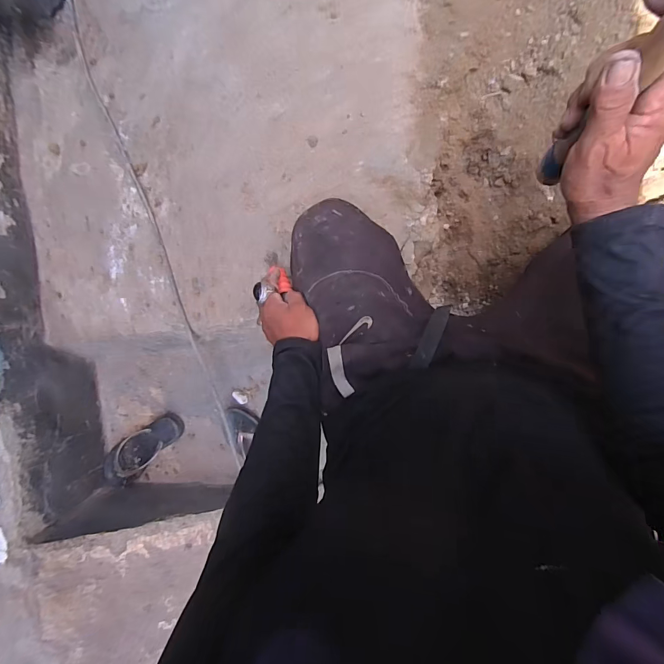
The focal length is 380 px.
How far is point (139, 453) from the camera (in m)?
0.874
